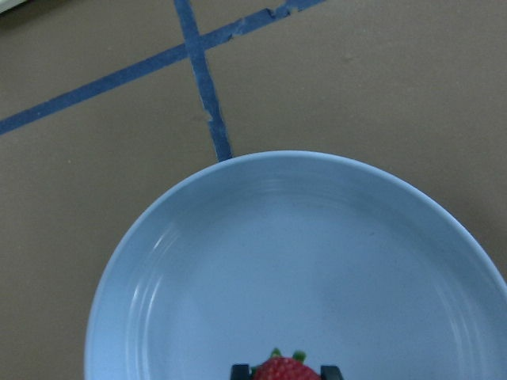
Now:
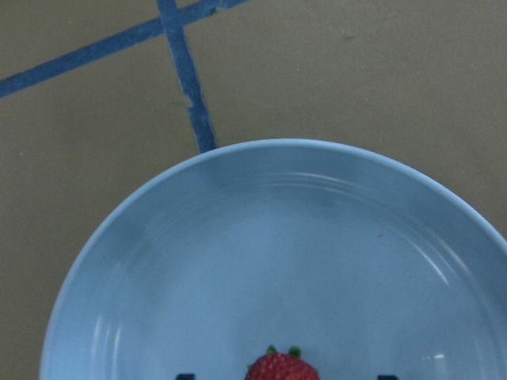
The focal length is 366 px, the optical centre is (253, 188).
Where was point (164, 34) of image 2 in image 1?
[188, 58]
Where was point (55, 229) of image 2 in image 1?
[97, 225]
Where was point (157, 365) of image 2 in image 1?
[181, 341]
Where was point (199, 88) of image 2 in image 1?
[217, 104]
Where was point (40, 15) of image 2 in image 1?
[84, 42]
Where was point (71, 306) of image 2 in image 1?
[111, 289]
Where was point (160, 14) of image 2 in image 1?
[185, 41]
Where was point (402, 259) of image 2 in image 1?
[391, 254]
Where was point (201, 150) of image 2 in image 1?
[219, 158]
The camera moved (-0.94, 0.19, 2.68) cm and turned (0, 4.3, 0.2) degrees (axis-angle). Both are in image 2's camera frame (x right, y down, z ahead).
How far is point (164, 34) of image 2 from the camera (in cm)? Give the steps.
Match in image 1: (188, 58)
Lens distortion: small
Corrected for the turn = (188, 58) rotated by (0, -4.3, -0.2) degrees = (159, 56)
Shift in y = 56 - 34 = 22 px
Pixels from centre = 56 - 188 = -132 px
Depth = (focal length · move down - pixels from centre · move ahead) / shift = (366 · 0.19 - (-132) · 2.68) / 22 = (69.54 - (-353.76)) / 22 = 423.3 / 22 = 19.2 cm
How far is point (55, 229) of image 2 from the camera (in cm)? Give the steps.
Match in image 1: (97, 225)
Lens distortion: small
Corrected for the turn = (97, 225) rotated by (0, -4.3, -0.2) degrees = (64, 227)
Shift in x = 64 - 55 = 9 px, too small to triangulate
Estimated depth ≈ 18.9 cm
